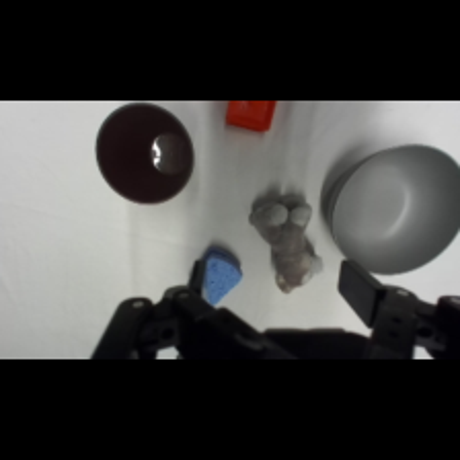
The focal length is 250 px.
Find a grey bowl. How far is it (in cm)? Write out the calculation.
Position in the image: (395, 212)
Edges: (393, 148), (393, 274)
Size in the image = 274 - 148 = 126 px
Actual size ~ 17.5 cm
Distance = focal length * actual size / size in the image = 250 * 17.5 / 126 = 34.7 cm
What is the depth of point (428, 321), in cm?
10.8
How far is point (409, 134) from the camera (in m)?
0.356
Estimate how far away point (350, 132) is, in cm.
35.4
